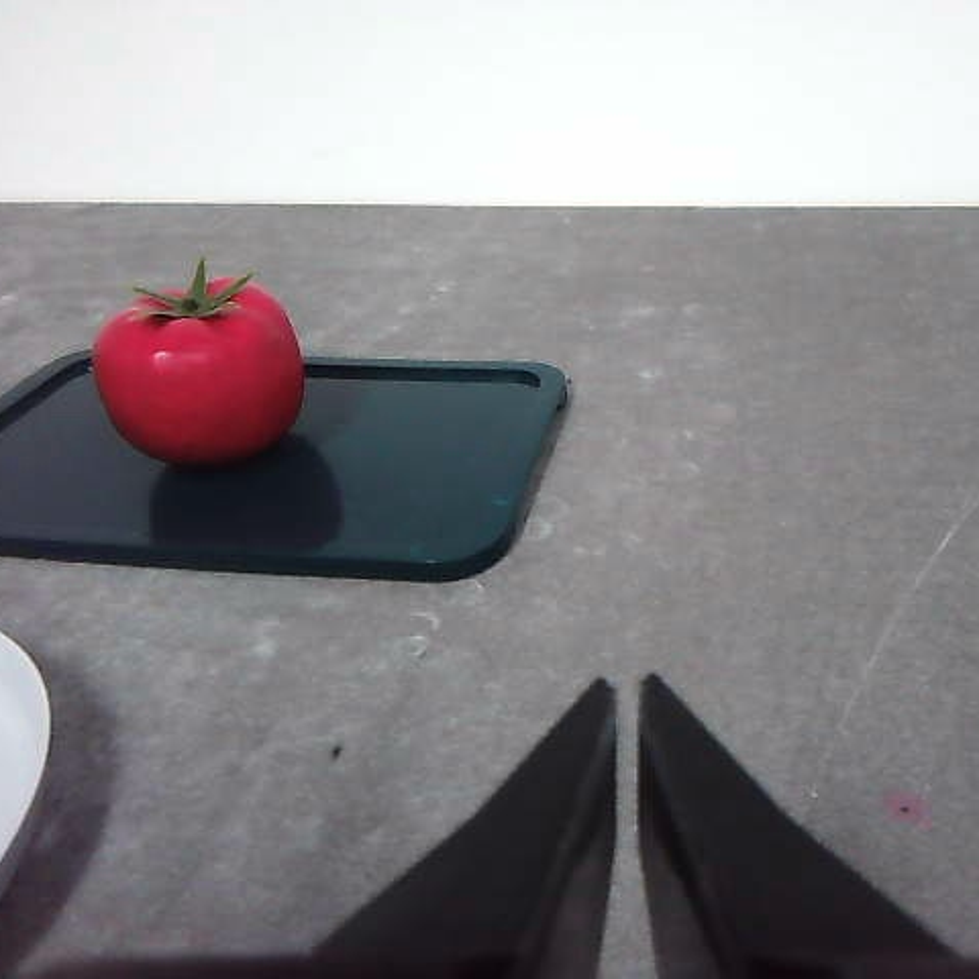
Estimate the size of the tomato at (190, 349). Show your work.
Actual size ≈ 7.5 cm
Edge pixels: (164, 290), (239, 457)
Size in the image = √((239 - 164)² + (457 - 290)²) = 183 px
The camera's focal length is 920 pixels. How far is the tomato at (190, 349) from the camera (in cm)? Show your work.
Distance = focal length × actual size / size in the image = 920 × 7.5 / 183 = 37.7 cm
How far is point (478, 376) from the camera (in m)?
0.455
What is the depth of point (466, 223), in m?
0.664
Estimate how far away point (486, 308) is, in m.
0.534
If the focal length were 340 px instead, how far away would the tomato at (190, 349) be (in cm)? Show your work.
Distance = focal length × actual size / size in the image = 340 × 7.5 / 183 = 13.9 cm
